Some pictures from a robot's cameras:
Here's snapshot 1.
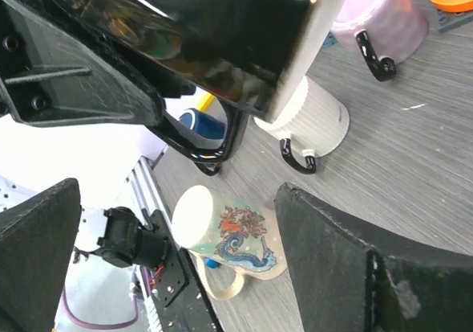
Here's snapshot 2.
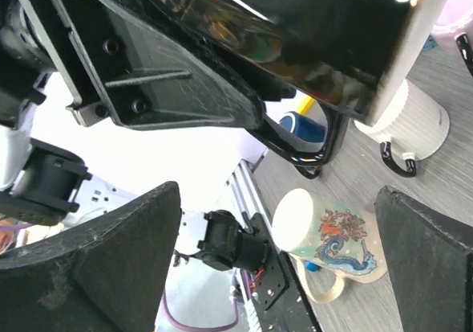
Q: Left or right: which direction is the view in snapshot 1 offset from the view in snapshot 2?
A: Right
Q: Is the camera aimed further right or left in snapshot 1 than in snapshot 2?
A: Right
